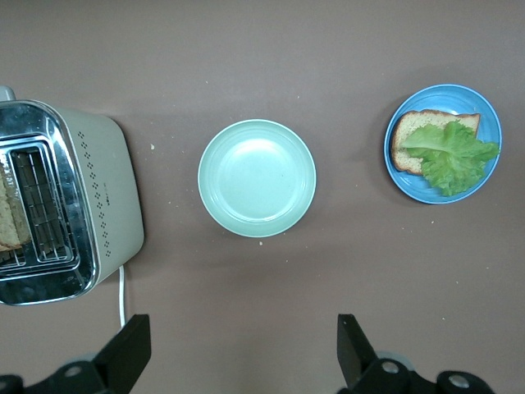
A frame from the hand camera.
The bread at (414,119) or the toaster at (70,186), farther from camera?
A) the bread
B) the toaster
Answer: A) the bread
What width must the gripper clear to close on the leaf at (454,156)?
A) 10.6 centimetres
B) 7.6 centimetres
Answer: A) 10.6 centimetres
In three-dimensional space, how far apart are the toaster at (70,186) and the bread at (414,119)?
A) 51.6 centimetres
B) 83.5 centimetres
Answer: A) 51.6 centimetres
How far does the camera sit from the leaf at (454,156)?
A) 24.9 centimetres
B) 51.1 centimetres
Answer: B) 51.1 centimetres
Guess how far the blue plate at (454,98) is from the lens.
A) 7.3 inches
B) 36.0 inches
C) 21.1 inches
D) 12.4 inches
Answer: C) 21.1 inches
